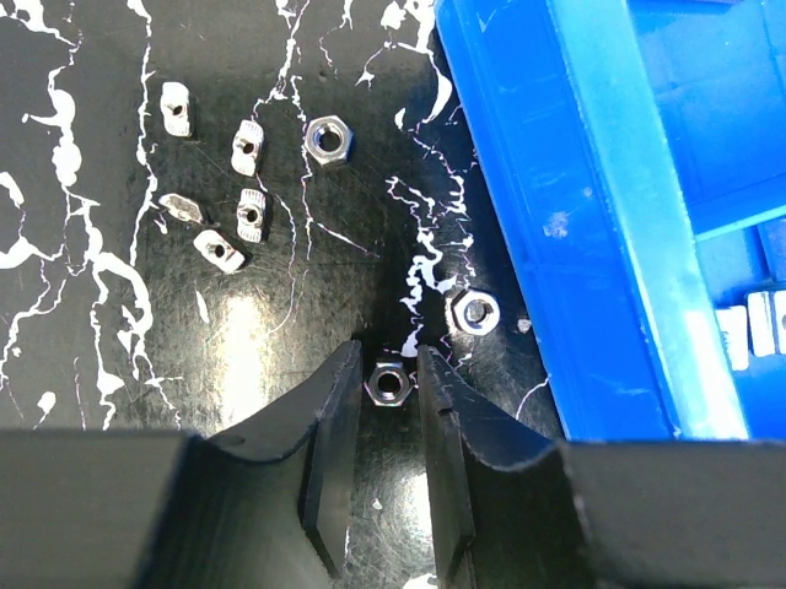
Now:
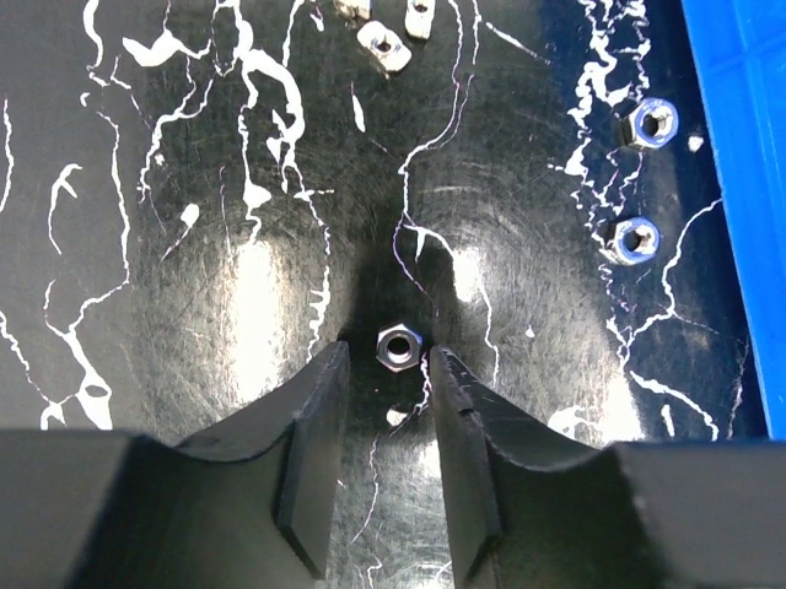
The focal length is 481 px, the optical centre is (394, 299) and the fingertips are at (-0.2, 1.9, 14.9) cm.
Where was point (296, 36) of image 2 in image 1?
[142, 239]
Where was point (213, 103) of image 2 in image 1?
[66, 300]
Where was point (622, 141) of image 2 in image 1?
[453, 325]
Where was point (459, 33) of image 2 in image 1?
[293, 233]
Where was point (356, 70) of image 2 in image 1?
[199, 268]
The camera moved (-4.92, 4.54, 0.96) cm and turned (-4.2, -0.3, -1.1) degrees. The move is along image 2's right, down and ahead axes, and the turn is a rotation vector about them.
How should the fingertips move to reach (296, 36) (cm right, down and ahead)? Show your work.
Match in image 1: (142, 239)
Lens distortion: small
With the camera's turn undone = (142, 239) rotated by (4.2, 0.3, 1.1) degrees = (144, 198)
Parallax in y = 198 − 36 = 162 px
Pixels from centre = 198 − 299 = -101 px
Depth = (focal length × move down − pixels from centre × move ahead) / parallax = (481 × 4.54 − (-101) × 0.96) / 162 = (2183.74 − (-96.96)) / 162 = 2280.7 / 162 = 14.1 cm
Right of the camera = (x − centre x) × depth / focal length = (296 − 394) × 14.1 / 481 = -2.9 cm
Down from the camera = (y − centre y) × depth / focal length = (36 − 299) × 14.1 / 481 = -7.7 cm
Offset = (right, down, depth) − fingertips = (-2.9, -7.7, 14.1) − (-0.2, 1.9, 14.9) = (-2.7, -9.6, -0.8) cm
Between the fingers? no
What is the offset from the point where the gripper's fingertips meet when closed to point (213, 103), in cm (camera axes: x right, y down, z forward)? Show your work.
Match in image 1: (66, 300)
Lens distortion: small
With the camera's turn undone = (66, 300) rotated by (4.2, 0.3, 1.1) degrees = (69, 258)
Parallax in y = 258 − 103 = 155 px
Pixels from centre = 258 − 299 = -41 px
Depth = (focal length × move down − pixels from centre × move ahead) / parallax = (481 × 4.54 − (-41) × 0.96) / 155 = (2183.74 − (-39.36)) / 155 = 2223.1 / 155 = 14.3 cm
Right of the camera = (x − centre x) × depth / focal length = (213 − 394) × 14.3 / 481 = -5.4 cm
Down from the camera = (y − centre y) × depth / focal length = (103 − 299) × 14.3 / 481 = -5.8 cm
Offset = (right, down, depth) − fingertips = (-5.4, -5.8, 14.3) − (-0.2, 1.9, 14.9) = (-5.2, -7.7, -0.6) cm
Between the fingers? no
